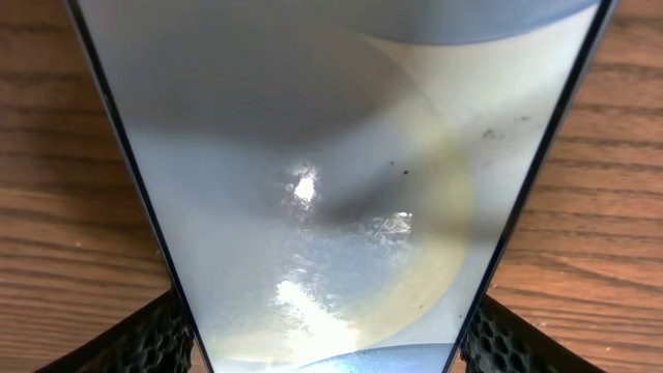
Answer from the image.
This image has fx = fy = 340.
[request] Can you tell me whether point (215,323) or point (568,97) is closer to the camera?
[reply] point (568,97)
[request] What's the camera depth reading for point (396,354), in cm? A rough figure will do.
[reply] 9
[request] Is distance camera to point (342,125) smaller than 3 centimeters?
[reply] nope
